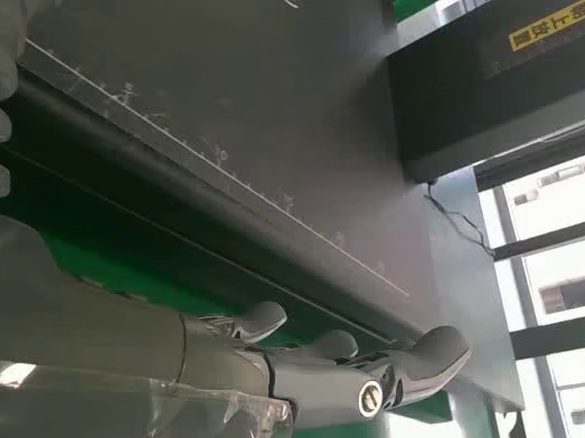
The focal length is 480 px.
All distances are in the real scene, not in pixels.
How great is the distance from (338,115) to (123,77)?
0.186m

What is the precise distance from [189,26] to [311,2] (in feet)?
0.576

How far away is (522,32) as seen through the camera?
1.331ft

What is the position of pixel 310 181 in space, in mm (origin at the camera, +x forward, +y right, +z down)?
(294, 12, -23)

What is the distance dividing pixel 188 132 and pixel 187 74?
0.033m

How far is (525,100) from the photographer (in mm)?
378

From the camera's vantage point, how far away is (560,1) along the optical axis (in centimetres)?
39.3

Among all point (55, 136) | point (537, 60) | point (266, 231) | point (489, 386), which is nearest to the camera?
point (55, 136)

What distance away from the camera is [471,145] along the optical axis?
40.4cm

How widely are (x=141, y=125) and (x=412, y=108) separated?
31.3cm

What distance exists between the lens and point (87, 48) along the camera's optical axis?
194mm

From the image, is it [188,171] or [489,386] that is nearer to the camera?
[188,171]

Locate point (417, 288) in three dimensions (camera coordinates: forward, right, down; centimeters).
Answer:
(37.3, 9.9, 5.5)

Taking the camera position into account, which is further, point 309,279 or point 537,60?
point 537,60

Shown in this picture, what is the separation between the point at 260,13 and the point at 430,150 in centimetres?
19.1

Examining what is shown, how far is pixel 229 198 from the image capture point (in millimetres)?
232

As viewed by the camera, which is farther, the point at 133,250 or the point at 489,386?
the point at 489,386

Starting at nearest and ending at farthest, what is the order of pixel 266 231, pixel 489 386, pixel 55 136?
pixel 55 136, pixel 266 231, pixel 489 386

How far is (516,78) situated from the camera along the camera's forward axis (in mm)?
391

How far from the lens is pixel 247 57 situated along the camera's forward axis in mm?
284

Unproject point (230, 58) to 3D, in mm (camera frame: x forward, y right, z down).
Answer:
(271, -33, -89)

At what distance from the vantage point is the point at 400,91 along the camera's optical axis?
47.3cm
